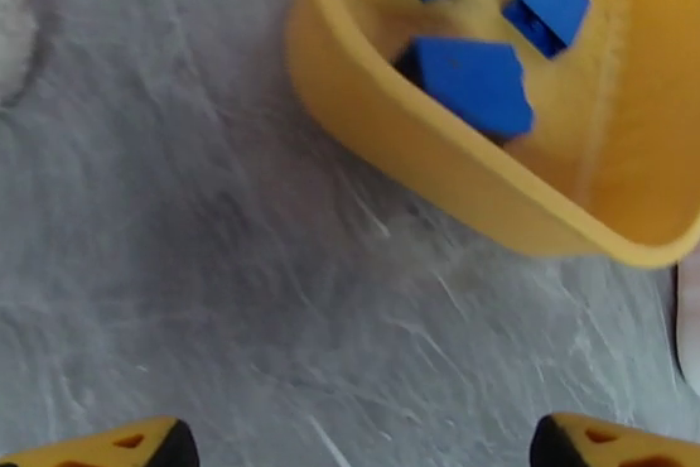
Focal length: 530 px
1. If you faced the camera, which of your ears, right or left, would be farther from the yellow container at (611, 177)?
Right.
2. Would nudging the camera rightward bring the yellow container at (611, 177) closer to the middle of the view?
Yes.
